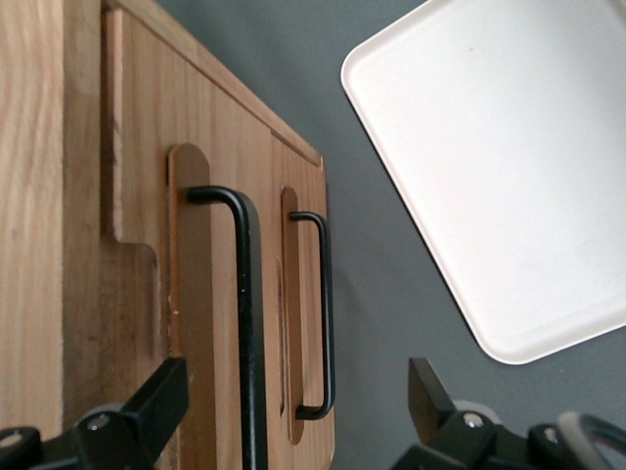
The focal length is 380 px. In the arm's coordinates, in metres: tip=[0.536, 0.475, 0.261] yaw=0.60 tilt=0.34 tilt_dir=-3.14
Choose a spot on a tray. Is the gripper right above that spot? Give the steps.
Tray: at (490, 102)
Spot straight below the gripper: (380, 295)
Offset right in the image ≈ 0.123 m
Offset up in the image ≈ 0.204 m
Image right, in the arm's axes = (cos(yaw), sin(yaw)) = (cos(0.60), sin(0.60)) = (0.825, 0.565)
Image up, in the arm's axes = (-sin(yaw), cos(yaw)) = (-0.565, 0.825)
Move = offset right × image right + offset up × image up = 0.123 × (0.825, 0.565) + 0.204 × (-0.565, 0.825) = (-0.014, 0.238) m
Target = tip + move = (0.536, 0.475) + (-0.014, 0.238) = (0.522, 0.713) m
Length of the move = √((-0.014)² + 0.238²) = 0.238 m
Lined up (within 0.02 m)? 0.238 ≥ 0.02, so no
